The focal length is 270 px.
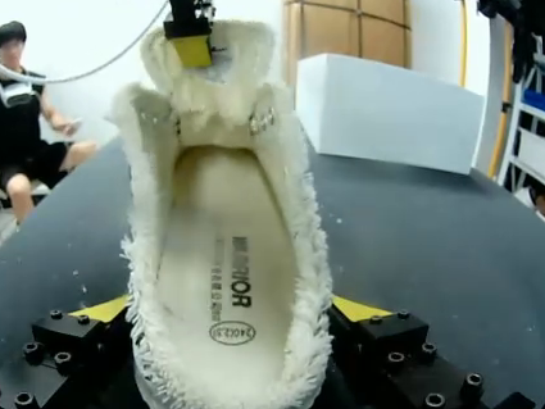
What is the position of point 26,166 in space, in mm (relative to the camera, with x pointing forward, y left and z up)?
(911, 1188, 195)

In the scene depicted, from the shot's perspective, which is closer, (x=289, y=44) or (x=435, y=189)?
(x=435, y=189)

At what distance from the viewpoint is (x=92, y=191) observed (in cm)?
23.3

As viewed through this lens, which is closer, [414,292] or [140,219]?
[140,219]

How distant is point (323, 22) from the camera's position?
4.016ft

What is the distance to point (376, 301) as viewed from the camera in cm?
14.2

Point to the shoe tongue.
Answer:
(210, 72)

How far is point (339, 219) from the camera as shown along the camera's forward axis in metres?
0.221

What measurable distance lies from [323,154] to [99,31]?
64.39 inches

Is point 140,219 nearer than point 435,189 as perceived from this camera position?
Yes

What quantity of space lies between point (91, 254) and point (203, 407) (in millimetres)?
140

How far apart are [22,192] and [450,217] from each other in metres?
1.443

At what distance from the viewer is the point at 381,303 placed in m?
0.141

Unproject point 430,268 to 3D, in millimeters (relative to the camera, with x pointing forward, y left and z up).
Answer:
(170, -116, -45)

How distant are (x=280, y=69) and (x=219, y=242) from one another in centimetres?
153.2

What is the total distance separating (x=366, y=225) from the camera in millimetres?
217

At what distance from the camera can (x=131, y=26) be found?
1.170 metres

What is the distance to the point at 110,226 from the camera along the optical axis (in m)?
0.183

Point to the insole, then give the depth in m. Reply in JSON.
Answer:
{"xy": [230, 272], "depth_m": 0.120}
